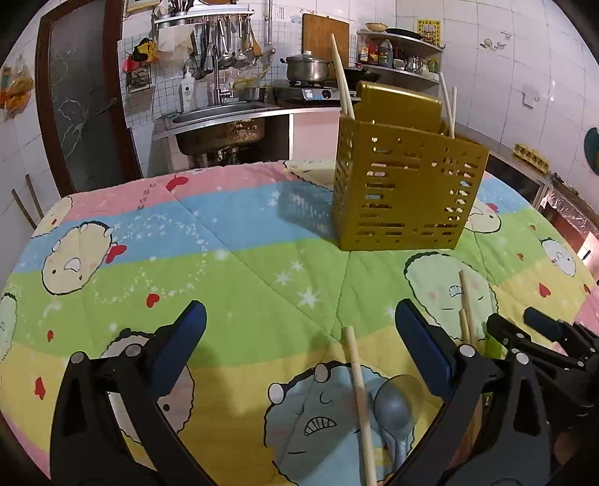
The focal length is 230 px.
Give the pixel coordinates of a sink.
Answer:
[221, 123]

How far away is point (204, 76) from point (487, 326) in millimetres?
1551

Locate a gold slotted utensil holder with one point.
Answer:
(406, 187)

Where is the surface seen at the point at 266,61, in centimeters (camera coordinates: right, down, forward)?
(-21.0, -113.6, 116.3)

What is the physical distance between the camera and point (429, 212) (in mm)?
209

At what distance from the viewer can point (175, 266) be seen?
0.205m

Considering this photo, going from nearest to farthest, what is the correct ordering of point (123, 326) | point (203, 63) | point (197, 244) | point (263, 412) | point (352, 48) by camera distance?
1. point (263, 412)
2. point (123, 326)
3. point (197, 244)
4. point (203, 63)
5. point (352, 48)

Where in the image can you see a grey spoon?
(393, 411)

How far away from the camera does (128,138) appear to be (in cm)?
103.1

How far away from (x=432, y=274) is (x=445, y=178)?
0.097 m

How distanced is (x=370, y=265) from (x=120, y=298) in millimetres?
248

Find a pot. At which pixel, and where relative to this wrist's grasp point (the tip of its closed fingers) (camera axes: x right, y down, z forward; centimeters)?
[307, 69], offset (4.5, -96.1, 89.6)

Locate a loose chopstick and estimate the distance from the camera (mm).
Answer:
(359, 404), 118 mm

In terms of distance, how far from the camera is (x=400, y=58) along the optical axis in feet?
4.502

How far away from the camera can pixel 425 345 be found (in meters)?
0.075

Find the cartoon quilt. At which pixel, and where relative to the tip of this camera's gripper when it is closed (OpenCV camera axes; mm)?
[225,269], offset (-69, -5, 77)

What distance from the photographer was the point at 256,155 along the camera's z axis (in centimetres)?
136.1

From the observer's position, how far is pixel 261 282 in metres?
0.199

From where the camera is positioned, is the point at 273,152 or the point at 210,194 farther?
the point at 273,152

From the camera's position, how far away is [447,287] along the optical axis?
19.2cm

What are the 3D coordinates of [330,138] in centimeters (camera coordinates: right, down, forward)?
(17.6, -56.4, 121.9)

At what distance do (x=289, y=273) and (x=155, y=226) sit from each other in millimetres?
182

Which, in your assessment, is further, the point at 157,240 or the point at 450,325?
the point at 157,240
